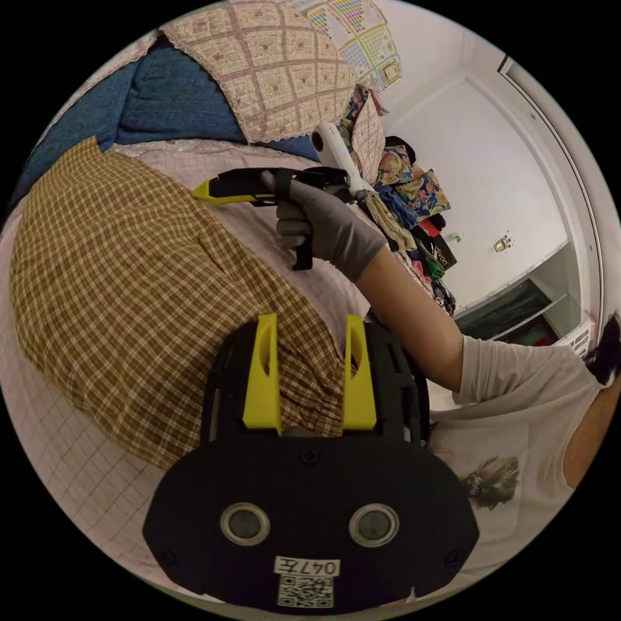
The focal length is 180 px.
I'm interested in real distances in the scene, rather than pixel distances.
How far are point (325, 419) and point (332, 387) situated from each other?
0.039m

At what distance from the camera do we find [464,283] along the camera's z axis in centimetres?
246.9

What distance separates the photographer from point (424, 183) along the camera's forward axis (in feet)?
5.931

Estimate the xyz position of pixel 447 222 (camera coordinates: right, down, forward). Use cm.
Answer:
(211.2, -143.9, 215.8)

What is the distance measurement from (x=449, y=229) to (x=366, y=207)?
2157mm

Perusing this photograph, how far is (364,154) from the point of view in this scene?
124.7cm

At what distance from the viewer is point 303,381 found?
0.205m

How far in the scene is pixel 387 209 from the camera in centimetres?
108.8

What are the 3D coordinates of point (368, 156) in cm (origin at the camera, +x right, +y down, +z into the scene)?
(55.4, -155.9, 133.6)

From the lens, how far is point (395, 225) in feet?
3.671

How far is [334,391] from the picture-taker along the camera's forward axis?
20.9cm

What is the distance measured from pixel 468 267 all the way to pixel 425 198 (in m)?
1.383

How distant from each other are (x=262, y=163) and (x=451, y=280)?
3298mm

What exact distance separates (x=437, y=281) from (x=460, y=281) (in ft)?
5.582

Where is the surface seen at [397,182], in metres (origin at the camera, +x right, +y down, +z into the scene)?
(1.172, -1.816, 1.944)

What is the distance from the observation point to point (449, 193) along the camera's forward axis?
188.5 cm

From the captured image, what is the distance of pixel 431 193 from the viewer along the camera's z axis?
5.999ft
